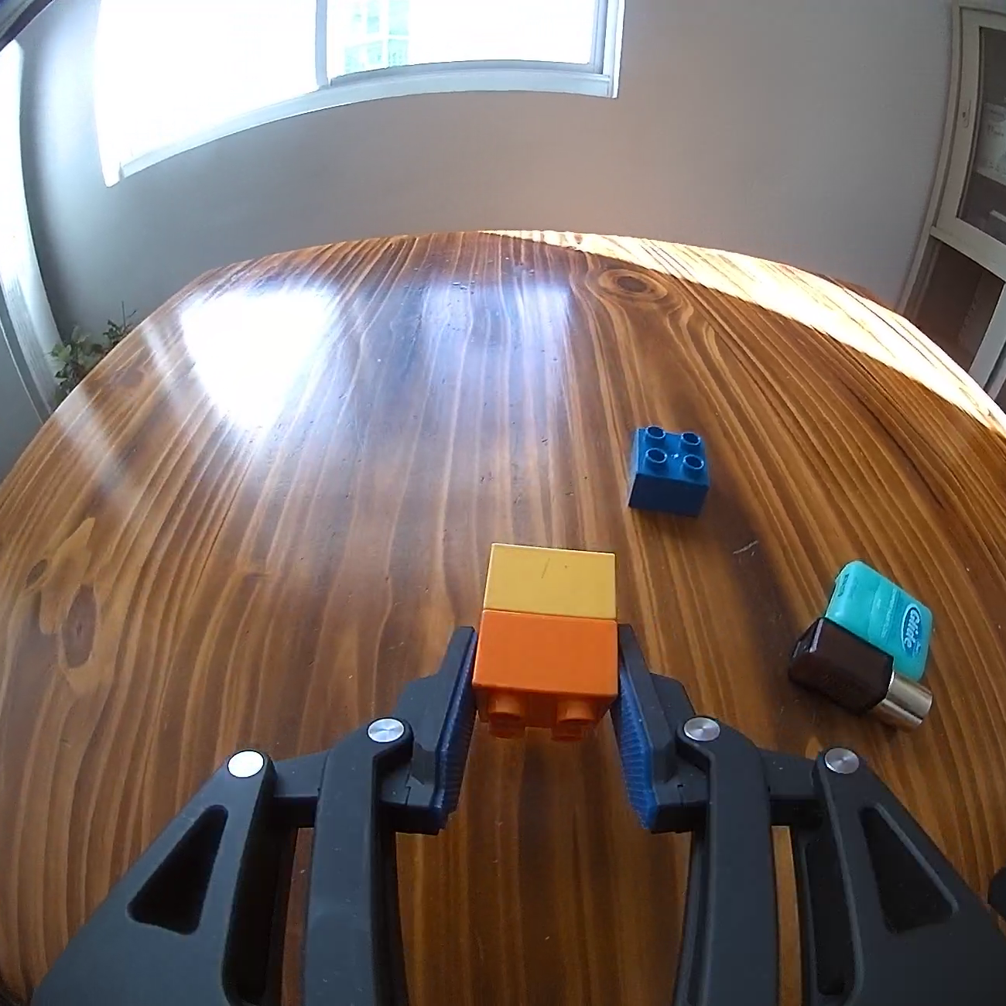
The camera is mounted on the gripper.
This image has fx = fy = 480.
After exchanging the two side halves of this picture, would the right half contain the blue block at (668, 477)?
no
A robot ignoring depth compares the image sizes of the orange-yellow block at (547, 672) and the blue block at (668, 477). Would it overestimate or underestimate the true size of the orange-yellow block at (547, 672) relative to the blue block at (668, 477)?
overestimate
